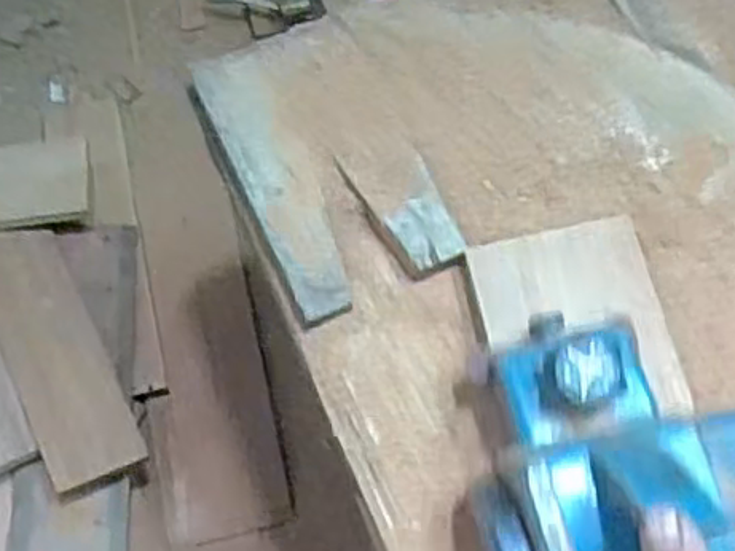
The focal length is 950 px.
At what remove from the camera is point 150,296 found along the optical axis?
119.3 centimetres

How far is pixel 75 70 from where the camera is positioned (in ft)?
4.393

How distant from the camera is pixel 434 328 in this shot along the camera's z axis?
617mm

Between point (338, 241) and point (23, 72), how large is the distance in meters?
0.892

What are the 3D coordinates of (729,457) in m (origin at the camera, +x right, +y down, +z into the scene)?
(0.176, 0.089, 0.469)

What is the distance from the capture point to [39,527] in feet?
3.449

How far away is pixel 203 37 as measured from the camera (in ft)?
4.384

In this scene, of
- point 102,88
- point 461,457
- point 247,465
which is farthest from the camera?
point 102,88

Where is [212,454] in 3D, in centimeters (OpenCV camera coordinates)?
(-18.9, 21.9, 115.7)

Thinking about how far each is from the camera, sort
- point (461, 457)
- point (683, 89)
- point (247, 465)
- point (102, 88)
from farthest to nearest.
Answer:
point (102, 88) → point (247, 465) → point (683, 89) → point (461, 457)

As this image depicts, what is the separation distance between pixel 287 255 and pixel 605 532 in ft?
0.845

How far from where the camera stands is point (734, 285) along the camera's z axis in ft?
2.036

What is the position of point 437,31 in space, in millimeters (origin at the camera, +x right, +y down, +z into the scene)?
(50, -176, 685)

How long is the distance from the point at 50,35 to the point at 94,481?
666 millimetres

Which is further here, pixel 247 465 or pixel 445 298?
pixel 247 465

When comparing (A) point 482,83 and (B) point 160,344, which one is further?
(B) point 160,344

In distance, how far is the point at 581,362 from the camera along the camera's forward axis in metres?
0.498

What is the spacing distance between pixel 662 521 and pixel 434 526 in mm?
210

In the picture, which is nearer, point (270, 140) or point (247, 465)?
point (270, 140)

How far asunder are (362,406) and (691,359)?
0.208 metres

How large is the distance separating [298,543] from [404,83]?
0.661m

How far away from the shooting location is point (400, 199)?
62.0cm

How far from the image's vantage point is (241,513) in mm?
1145
